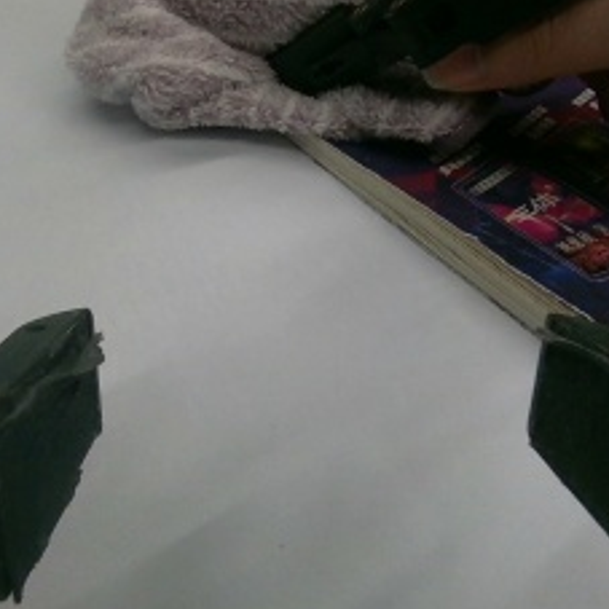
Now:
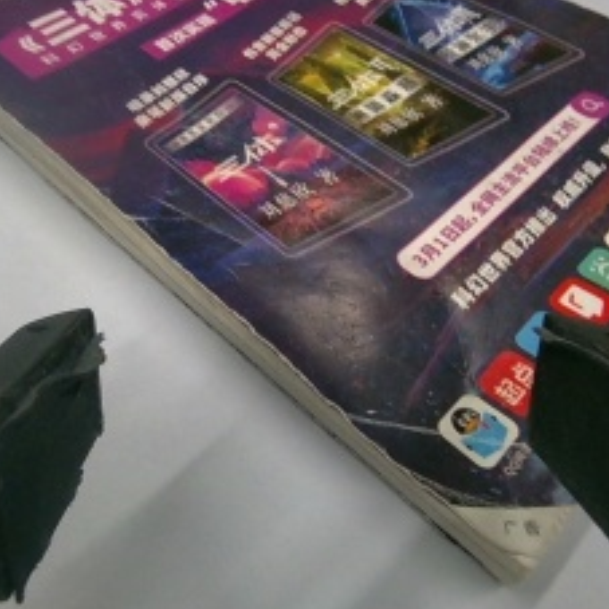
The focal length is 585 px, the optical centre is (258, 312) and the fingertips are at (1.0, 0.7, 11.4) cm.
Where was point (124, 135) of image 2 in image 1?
[434, 180]
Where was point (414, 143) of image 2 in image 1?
out of view
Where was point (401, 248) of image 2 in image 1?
out of view
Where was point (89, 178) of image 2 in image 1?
[426, 205]
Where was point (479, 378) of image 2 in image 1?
out of view
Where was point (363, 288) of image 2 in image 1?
out of view
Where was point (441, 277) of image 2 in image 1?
out of view
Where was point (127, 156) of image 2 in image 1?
[442, 195]
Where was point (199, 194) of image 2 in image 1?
[506, 228]
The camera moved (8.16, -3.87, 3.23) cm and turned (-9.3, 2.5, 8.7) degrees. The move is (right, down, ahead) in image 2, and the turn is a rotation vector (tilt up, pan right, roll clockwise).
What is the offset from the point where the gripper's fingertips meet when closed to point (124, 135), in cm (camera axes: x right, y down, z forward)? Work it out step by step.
Match in image 1: (434, 180)
Lens distortion: small
Corrected for the turn = (434, 180) rotated by (9.3, -2.5, -8.7) degrees = (385, 53)
Shift in x = 385 − 124 = 261 px
Pixels from centre = 385 − 258 = 127 px
Depth = (focal length × move right − pixels from centre × move ahead) ÷ shift = (585 × 8.16 − 127 × 3.23) ÷ 261 = (4773.6 − 410.21) ÷ 261 = 4363.39 ÷ 261 = 16.7 cm
Right of the camera = (x − centre x) × depth ÷ focal length = (124 − 258) × 16.7 ÷ 585 = -3.8 cm
Down from the camera = (y − centre y) × depth ÷ focal length = (135 − 312) × 16.7 ÷ 585 = -5.1 cm
From the fingertips = (right, down, depth) − fingertips = (-3.8, -5.1, 16.7) − (1.0, 0.7, 11.4) = (-4.8, -5.8, 5.3) cm
Between the fingers? no
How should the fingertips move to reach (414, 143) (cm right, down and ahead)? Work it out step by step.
Match in image 1: out of view, so can't triangulate
Depth by eye ≈ 16.7 cm
Right of the camera = (x − centre x) × depth ÷ focal length = (414 − 258) × 16.7 ÷ 585 = 4.5 cm
Down from the camera = (y − centre y) × depth ÷ focal length = (143 − 312) × 16.7 ÷ 585 = -4.8 cm
From the fingertips = (right, down, depth) − fingertips = (4.5, -4.8, 16.7) − (1.0, 0.7, 11.4) = (3.5, -5.5, 5.3) cm
Between the fingers? no
